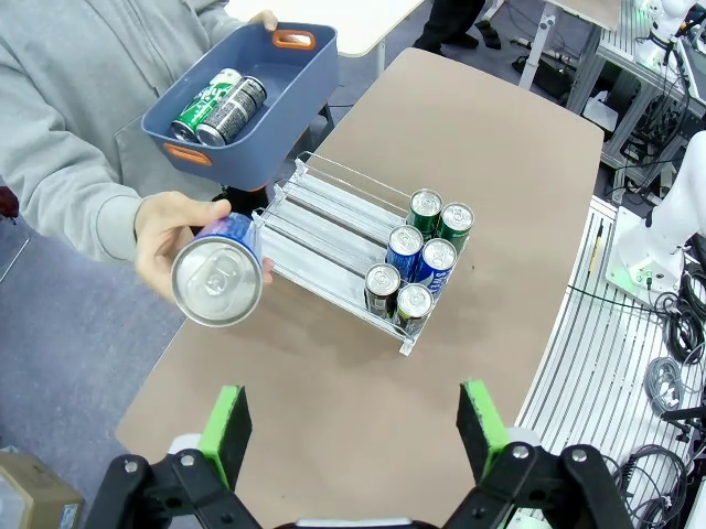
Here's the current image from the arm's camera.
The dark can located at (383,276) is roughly 0.046m across.
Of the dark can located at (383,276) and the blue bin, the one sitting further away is the dark can.
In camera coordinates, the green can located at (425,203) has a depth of 0.612m.
